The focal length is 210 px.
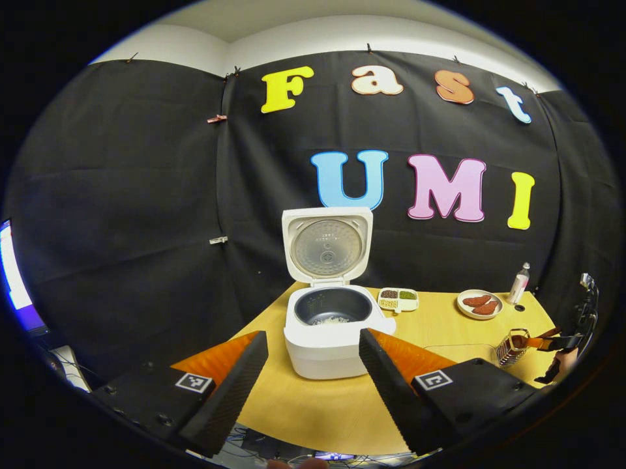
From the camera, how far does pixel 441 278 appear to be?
79.0 centimetres

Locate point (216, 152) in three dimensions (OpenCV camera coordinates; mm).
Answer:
(-498, -490, 922)

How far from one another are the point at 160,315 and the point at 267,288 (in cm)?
60.0

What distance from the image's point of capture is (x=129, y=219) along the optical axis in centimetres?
56.0

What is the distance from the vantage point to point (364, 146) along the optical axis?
776 mm

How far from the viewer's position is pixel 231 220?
3.293 ft

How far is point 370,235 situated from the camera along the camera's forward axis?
54.0cm

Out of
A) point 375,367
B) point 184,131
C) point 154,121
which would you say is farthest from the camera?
point 184,131

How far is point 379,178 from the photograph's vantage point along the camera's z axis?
31.26 inches

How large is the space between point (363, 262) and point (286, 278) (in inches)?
22.86

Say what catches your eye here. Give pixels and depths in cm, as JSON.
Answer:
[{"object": "rice cooker", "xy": [327, 339], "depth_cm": 33.7}]

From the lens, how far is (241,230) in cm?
101.4

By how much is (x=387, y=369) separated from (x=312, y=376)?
15.66 inches

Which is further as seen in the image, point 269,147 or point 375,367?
point 269,147

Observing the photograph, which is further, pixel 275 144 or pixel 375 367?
pixel 275 144

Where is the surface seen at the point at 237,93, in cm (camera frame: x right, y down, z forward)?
(-41.6, -90.4, 85.7)

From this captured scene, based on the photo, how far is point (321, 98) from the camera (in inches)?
30.04

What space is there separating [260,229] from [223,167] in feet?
1.36
